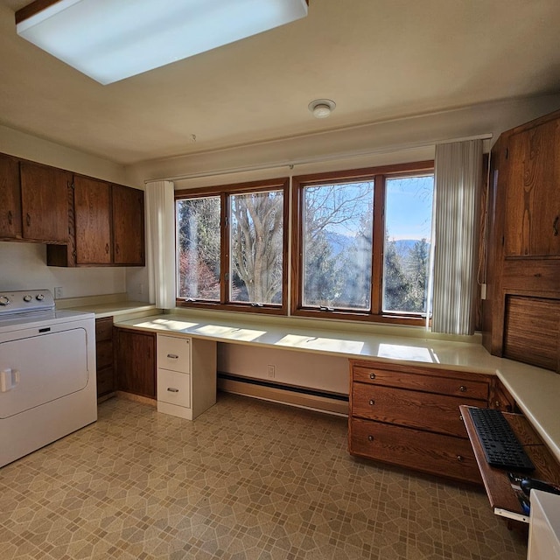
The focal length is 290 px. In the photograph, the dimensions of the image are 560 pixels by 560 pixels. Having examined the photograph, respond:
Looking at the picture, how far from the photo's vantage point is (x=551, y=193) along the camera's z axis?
1615 mm

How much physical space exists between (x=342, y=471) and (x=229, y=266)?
2.14 m

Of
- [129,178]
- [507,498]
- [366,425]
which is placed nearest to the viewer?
[507,498]

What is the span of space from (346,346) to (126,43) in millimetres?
2220

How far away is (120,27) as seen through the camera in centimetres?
136

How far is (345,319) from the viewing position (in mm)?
2668

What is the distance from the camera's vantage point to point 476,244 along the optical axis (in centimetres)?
216

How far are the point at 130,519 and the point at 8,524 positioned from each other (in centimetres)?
64

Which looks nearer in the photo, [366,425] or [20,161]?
[366,425]

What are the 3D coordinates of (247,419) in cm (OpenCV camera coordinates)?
(-30, 127, 267)

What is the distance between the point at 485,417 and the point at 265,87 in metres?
2.27

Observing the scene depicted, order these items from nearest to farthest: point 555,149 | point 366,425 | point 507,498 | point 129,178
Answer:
point 507,498 < point 555,149 < point 366,425 < point 129,178

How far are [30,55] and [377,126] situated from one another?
93.0 inches

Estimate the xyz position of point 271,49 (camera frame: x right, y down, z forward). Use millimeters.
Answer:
(-45, -1246, 1588)

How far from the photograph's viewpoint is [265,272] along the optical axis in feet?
10.0

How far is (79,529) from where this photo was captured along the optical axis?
155 cm

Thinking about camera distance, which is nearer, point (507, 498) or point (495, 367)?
point (507, 498)

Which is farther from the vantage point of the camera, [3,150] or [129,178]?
[129,178]

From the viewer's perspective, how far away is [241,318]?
3094mm

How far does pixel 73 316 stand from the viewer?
2473 mm

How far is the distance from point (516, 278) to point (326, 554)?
184 centimetres

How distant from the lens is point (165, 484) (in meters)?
1.88

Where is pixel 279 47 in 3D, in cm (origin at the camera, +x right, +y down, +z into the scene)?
(0, -124, 157)
